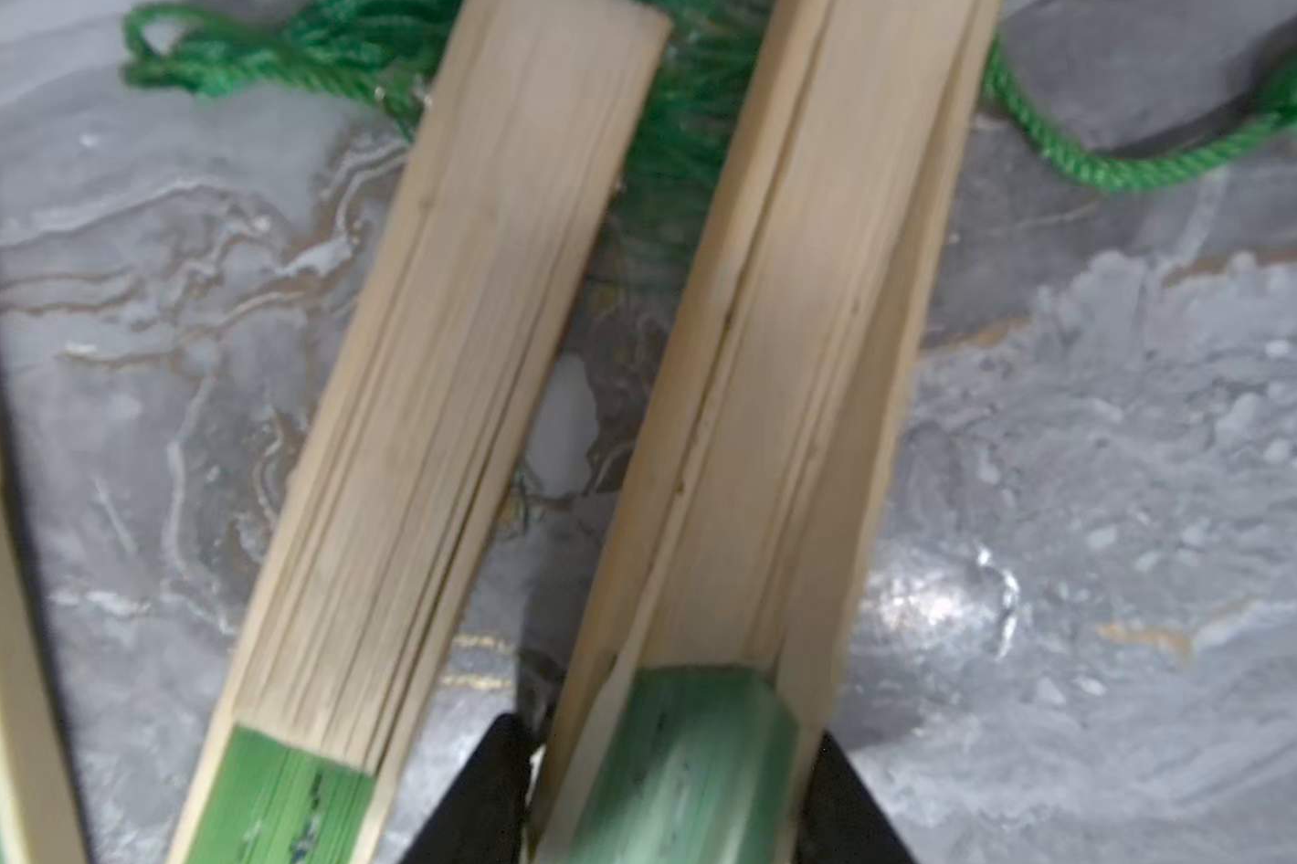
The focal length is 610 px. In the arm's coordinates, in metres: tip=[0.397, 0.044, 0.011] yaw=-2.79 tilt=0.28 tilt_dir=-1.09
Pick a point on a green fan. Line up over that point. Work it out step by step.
Green fan: pixel (777, 339)
Where the gripper would land: (668, 753)
Error right in the picture ~ 0.013 m
Error up in the picture ~ 0.061 m
Picture right, in the arm's axes = (cos(yaw), sin(yaw)) = (cos(-2.79), sin(-2.79)) = (-0.939, -0.344)
Picture up, in the arm's axes = (-sin(yaw), cos(yaw)) = (0.344, -0.939)
Move = error right * picture right + error up * picture up = 0.013 * (-0.939, -0.344) + 0.061 * (0.344, -0.939) = (0.009, -0.062) m
New position = tip + move = (0.397, 0.044) + (0.009, -0.062) = (0.406, -0.018) m
Distance to move = sqrt(0.009**2 + (-0.062)**2) = 0.063 m
Lined up to begin with (within 0.02 m)? 0.063 >= 0.02, so no
